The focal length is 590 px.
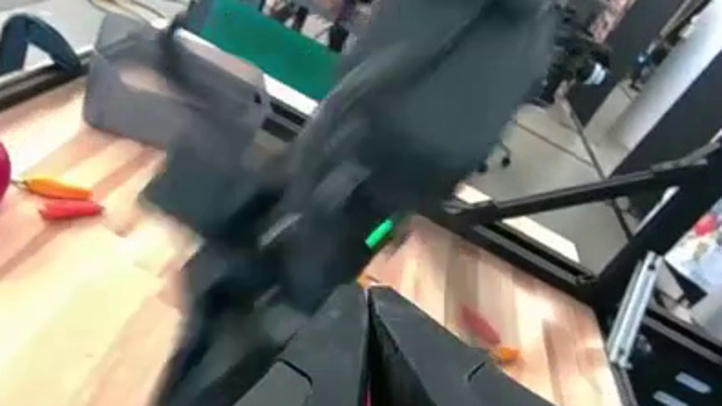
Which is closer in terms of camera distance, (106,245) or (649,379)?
(106,245)

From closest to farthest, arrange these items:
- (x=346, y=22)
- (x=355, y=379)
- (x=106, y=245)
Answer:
(x=355, y=379) < (x=106, y=245) < (x=346, y=22)

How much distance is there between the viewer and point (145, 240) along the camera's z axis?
51.2 cm

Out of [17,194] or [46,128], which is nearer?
[17,194]

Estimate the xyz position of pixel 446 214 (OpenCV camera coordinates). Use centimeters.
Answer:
(11.3, 1.6, 80.7)

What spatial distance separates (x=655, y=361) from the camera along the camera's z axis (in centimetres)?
83.7

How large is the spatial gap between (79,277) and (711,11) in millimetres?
4867

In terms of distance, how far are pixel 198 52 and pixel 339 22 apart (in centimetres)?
98.3

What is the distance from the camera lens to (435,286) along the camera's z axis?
0.682 metres

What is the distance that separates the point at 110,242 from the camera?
0.490 meters

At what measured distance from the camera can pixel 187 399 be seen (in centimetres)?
25.2

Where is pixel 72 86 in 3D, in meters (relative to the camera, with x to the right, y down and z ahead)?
(-0.328, -0.132, 0.650)

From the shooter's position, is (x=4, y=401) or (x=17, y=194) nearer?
(x=4, y=401)

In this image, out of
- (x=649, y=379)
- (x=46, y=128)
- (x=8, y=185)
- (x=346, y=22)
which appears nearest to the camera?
(x=8, y=185)

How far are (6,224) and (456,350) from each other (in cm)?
47.5

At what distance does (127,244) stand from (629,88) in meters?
4.958

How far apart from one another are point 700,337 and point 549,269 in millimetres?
247

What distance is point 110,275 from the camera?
0.462 meters

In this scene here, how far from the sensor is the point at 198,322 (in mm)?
259

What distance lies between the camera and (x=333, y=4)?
1721 millimetres

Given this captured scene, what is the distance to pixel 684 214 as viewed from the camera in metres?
0.755

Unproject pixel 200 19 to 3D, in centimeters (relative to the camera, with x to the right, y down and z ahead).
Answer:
(-49.8, -56.7, 180.2)

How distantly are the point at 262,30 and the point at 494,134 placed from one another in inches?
65.07
